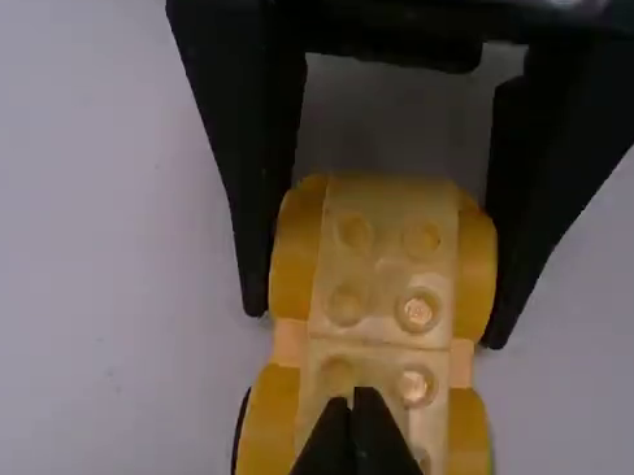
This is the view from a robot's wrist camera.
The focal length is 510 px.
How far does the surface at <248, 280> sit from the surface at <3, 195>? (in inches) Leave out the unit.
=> 4
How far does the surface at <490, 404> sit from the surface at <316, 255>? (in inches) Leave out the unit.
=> 3
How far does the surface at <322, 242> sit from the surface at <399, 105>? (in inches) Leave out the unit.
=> 3
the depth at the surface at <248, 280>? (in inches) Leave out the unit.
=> 5
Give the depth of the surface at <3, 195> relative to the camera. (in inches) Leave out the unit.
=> 7
